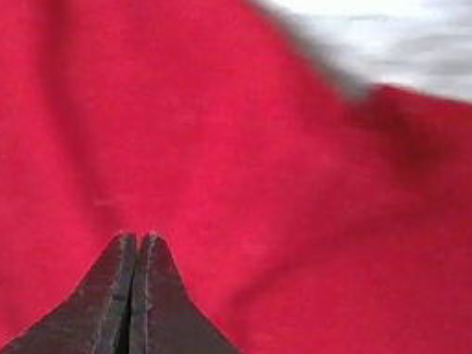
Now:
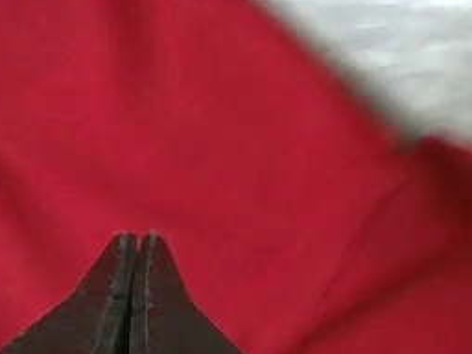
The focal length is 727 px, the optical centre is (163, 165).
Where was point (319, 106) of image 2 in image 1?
[268, 58]
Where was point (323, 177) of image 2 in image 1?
[273, 129]
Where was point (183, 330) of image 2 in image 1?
on the gripper
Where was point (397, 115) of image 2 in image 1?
[347, 63]
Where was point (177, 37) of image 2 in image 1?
out of view
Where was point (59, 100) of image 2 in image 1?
out of view
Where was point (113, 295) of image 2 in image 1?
on the gripper
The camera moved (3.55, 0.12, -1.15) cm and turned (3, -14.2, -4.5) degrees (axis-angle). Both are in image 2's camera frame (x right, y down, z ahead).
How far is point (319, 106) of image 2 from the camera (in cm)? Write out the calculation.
Match in image 1: (268, 58)
Lens distortion: small
With the camera's turn undone = (268, 58) rotated by (-3, 14.2, 4.5) degrees = (469, 107)
Parallax in x = 469 - 319 = 150 px
Pixels from centre = 469 - 163 = 306 px
Depth = (focal length * move right - pixels from centre * move ahead) / parallax = (727 * 3.55 - 306 * (-1.15)) / 150 = (2580.85 - (-351.9)) / 150 = 2932.75 / 150 = 19.6 cm
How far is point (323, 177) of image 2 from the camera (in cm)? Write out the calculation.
Match in image 1: (273, 129)
Lens distortion: small
With the camera's turn undone = (273, 129) rotated by (-3, 14.2, 4.5) degrees = (470, 183)
Parallax in x = 470 - 323 = 147 px
Pixels from centre = 470 - 163 = 307 px
Depth = (focal length * move right - pixels from centre * move ahead) / parallax = (727 * 3.55 - 307 * (-1.15)) / 147 = (2580.85 - (-353.05)) / 147 = 2933.9 / 147 = 20.0 cm
